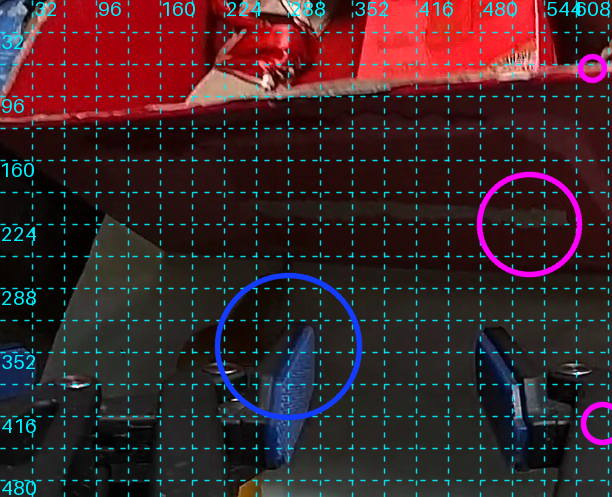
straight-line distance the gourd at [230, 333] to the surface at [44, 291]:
118.3cm
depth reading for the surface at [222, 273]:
32.7cm
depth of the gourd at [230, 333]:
27.6cm
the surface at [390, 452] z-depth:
24.9cm
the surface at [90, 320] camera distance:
36.5cm
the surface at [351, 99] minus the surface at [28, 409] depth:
7.6cm
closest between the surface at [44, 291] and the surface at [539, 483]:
The surface at [539, 483]
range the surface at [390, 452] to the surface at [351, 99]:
14.5cm
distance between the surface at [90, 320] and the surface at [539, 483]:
25.3cm
